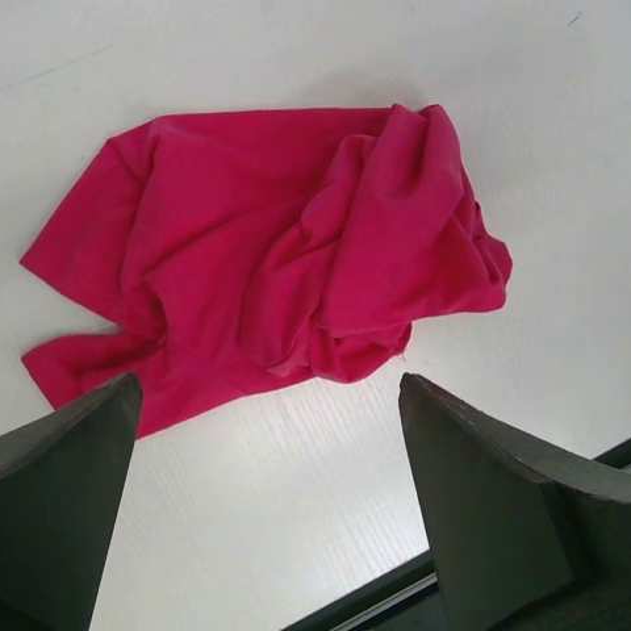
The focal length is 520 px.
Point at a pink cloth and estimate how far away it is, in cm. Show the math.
Position in the image: (263, 250)
Edges: (68, 298), (472, 193)
Size in pixels = √((472 - 68)² + (298 - 193)²) = 417 px
True size ≈ 28.6 cm
Depth = focal length × true size / size in pixels = 520 × 28.6 / 417 = 35.7 cm
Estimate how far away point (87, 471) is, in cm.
10.8
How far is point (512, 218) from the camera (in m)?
0.402
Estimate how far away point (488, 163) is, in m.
0.393
